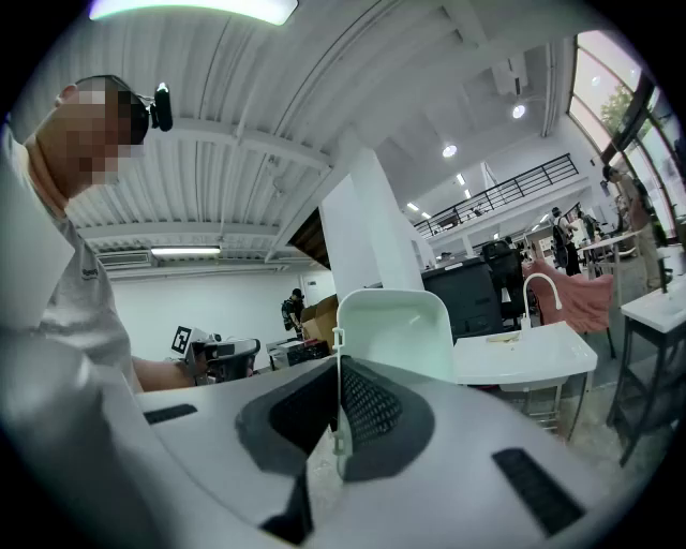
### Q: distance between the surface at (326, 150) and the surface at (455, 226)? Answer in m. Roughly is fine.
5.3 metres.

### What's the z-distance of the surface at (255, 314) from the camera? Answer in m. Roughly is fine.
3.5 metres.

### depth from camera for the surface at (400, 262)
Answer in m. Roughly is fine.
1.0 metres.

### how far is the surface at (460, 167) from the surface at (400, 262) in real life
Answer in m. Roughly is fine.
6.4 metres.

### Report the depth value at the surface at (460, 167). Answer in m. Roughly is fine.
4.4 metres.

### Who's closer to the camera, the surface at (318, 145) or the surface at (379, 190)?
The surface at (379, 190).

